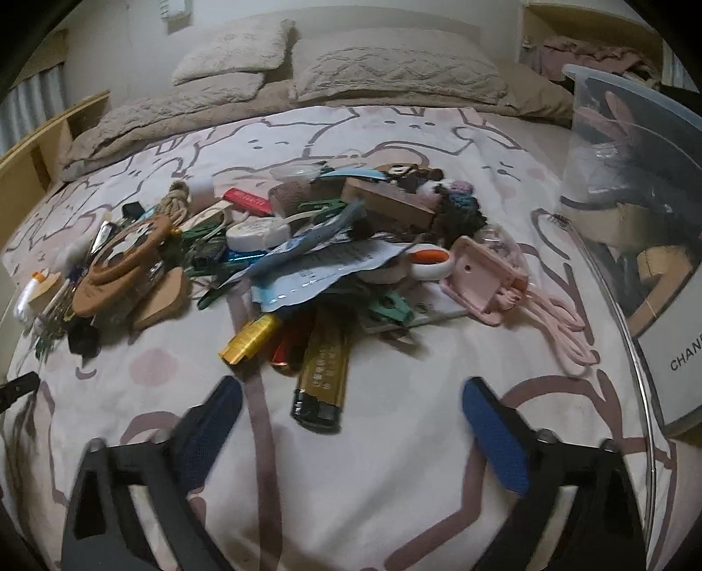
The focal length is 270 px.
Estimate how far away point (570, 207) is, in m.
0.231
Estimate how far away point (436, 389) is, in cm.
13.5
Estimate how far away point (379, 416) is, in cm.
12.8
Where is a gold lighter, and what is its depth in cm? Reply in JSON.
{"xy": [318, 401], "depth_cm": 12.7}
